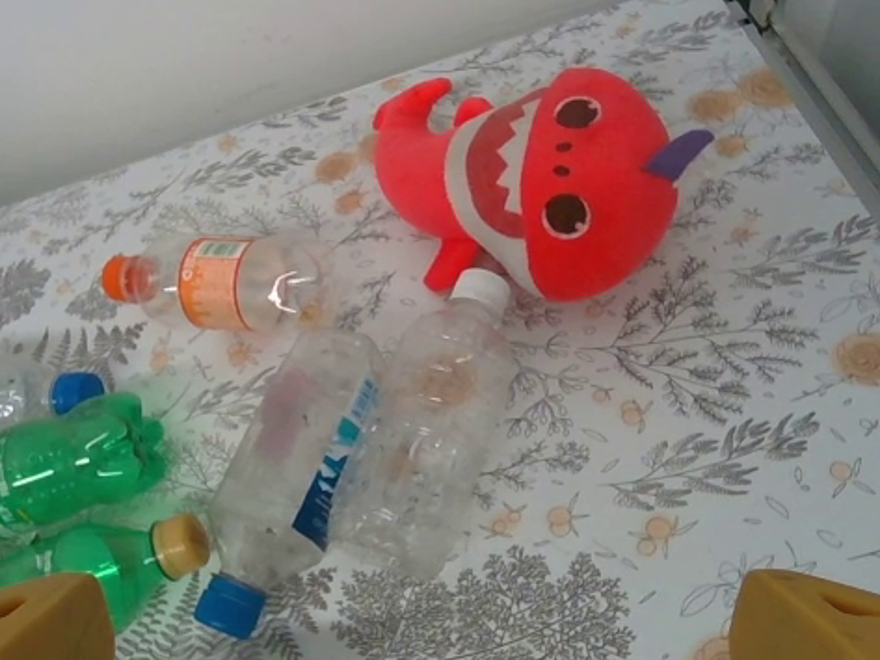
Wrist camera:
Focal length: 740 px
> After mirroring the image left-to-right, would the red plush toy sit to the right or left of the green bottle at <25, 478>?
A) right
B) left
B) left
> Someone named the side of the blue cap at <231, 605> that the green bottle at <25, 478> is on and got it wrong. Which side did they name, right or left?
A) right
B) left
A) right
> If the robot grabbed the blue cap at <231, 605> when it meant to grab the red plush toy, did it err to the right or left?
A) left
B) right
A) left
